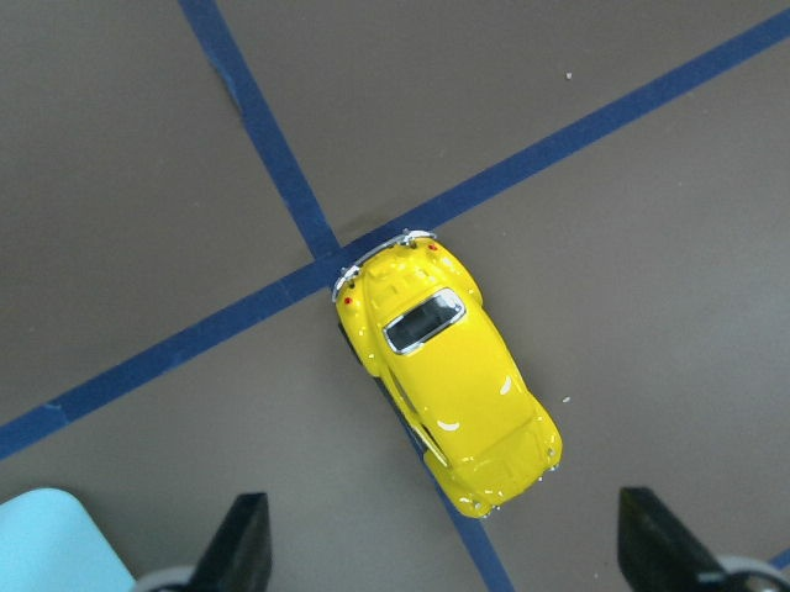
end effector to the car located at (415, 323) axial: 2 centimetres
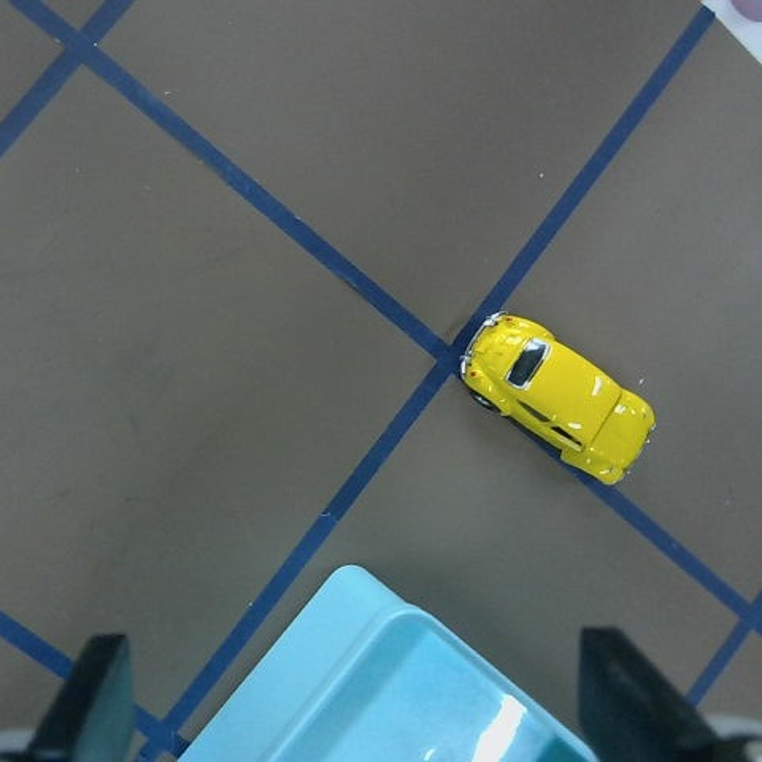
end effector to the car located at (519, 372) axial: 20 centimetres
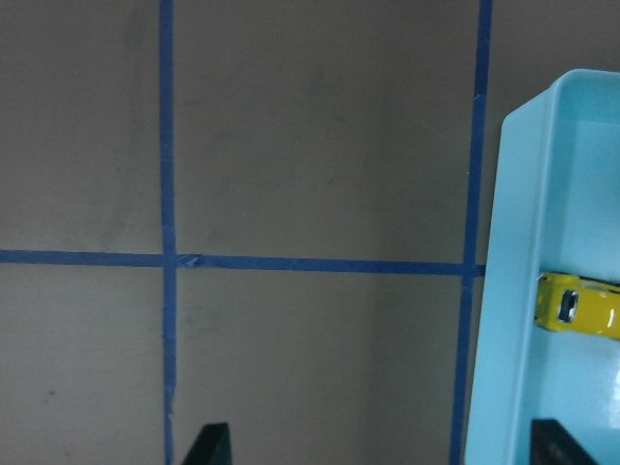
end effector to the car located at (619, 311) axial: 22 centimetres
